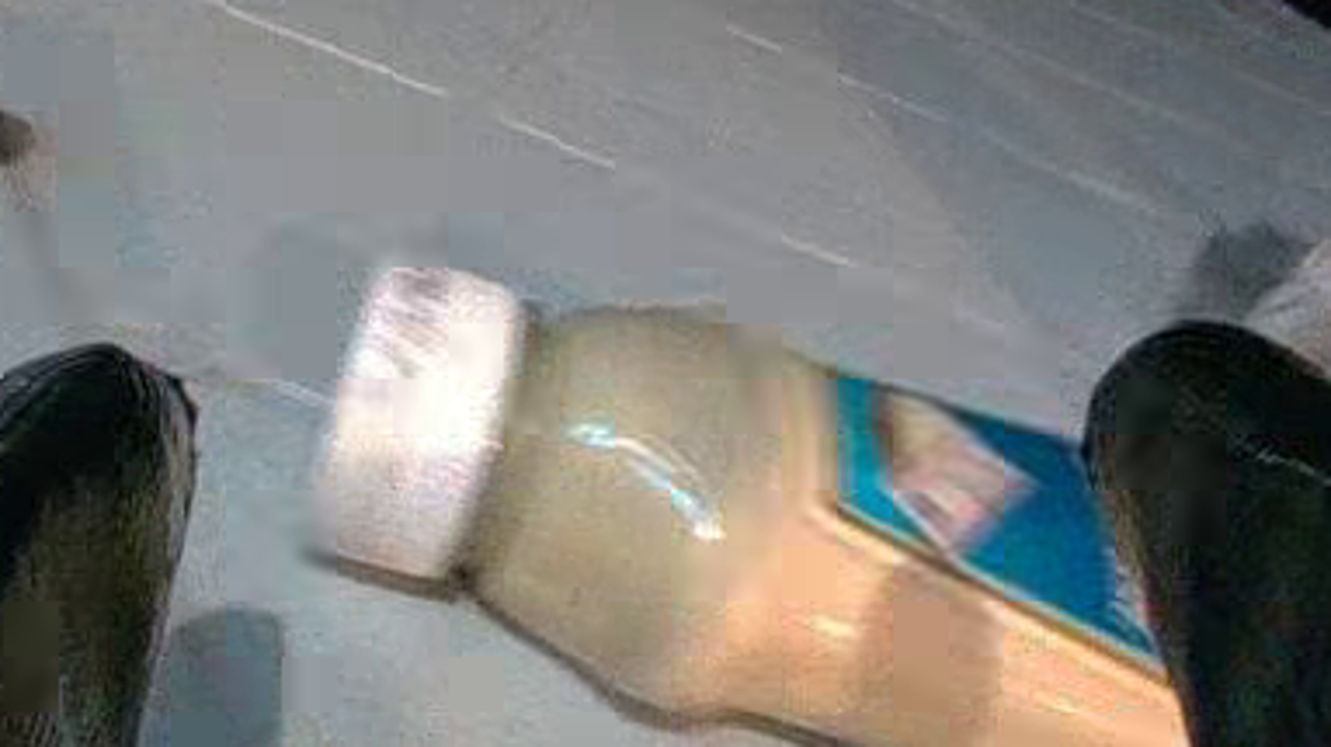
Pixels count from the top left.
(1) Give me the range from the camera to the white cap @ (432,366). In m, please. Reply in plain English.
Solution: 0.164 meters, roughly.
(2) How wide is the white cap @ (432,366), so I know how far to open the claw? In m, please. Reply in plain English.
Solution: Probably around 0.020 meters.
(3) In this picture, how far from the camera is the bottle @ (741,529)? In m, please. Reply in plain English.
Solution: Around 0.160 meters.
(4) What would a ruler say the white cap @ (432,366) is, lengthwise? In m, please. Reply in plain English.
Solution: I'd put the white cap @ (432,366) at 0.037 meters.
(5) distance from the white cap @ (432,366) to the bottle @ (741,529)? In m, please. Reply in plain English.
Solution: Around 0.040 meters.
